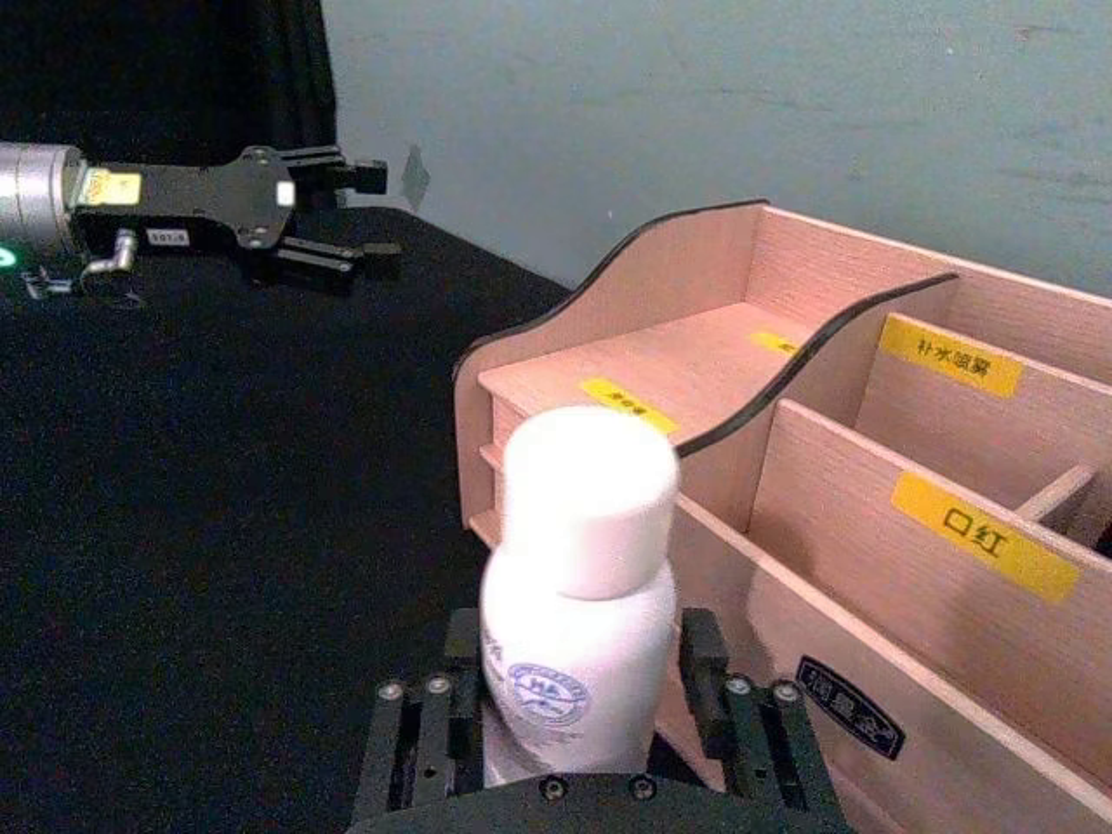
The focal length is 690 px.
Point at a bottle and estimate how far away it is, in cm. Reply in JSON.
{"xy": [577, 598], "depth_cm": 13.4}
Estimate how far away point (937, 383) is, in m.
0.252
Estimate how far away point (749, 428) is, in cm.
23.8
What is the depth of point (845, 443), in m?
0.221
